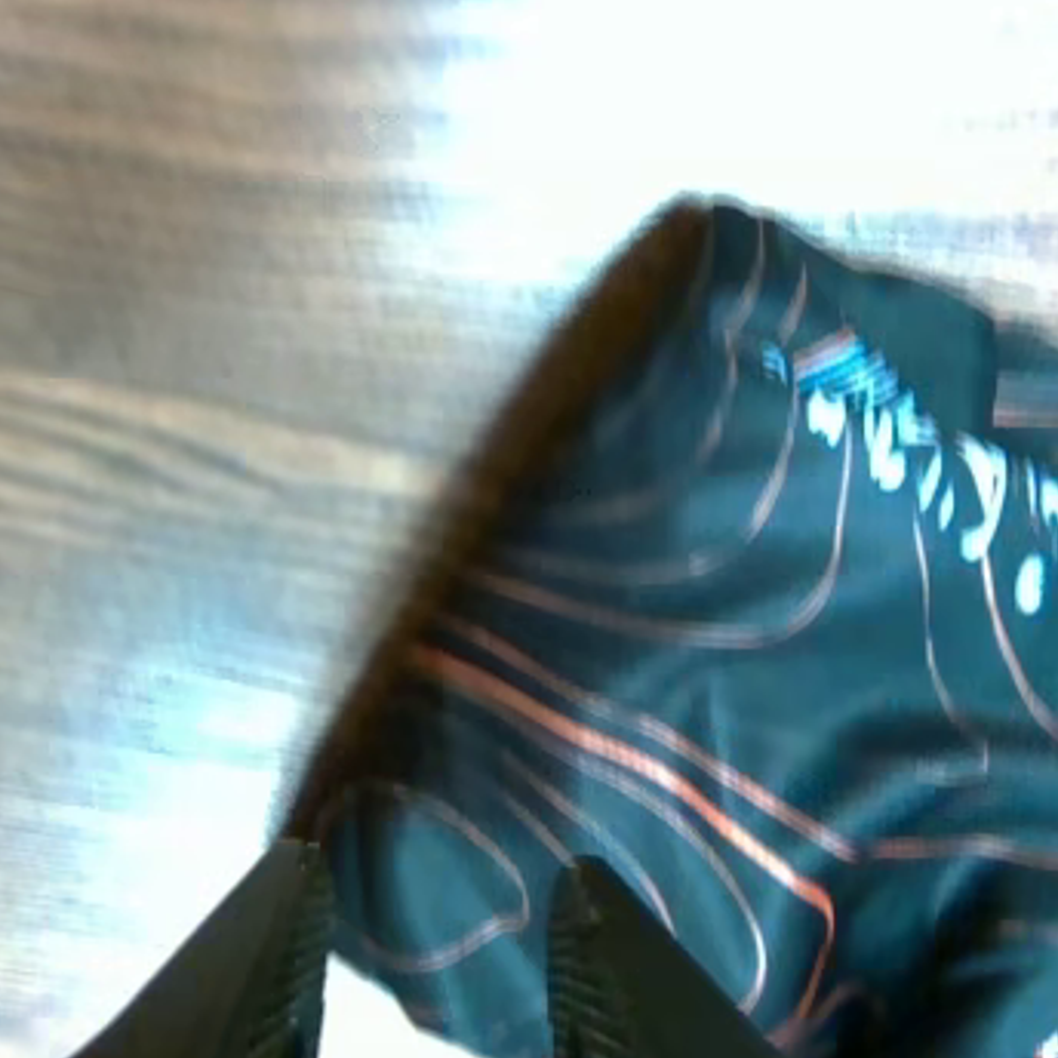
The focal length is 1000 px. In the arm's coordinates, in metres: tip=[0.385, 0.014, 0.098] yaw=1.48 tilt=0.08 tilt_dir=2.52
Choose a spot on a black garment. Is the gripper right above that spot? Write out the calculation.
Black garment: at (896, 650)
Going straight down, the gripper lands at: (420, 507)
Error right in the picture ~ 0.075 m
Error up in the picture ~ -0.009 m
Picture right, in the arm's axes = (cos(yaw), sin(yaw)) = (cos(1.48), sin(1.48)) = (0.091, 0.996)
Picture up, in the arm's axes = (-sin(yaw), cos(yaw)) = (-0.996, 0.091)
Move = error right * picture right + error up * picture up = 0.075 * (0.091, 0.996) + (-0.009) * (-0.996, 0.091) = (0.016, 0.074) m
Target = tip + move = (0.385, 0.014) + (0.016, 0.074) = (0.401, 0.088) m
Length of the move = sqrt(0.016**2 + 0.074**2) = 0.076 m
Lined up (within 0.02 m)? 0.076 >= 0.02, so no
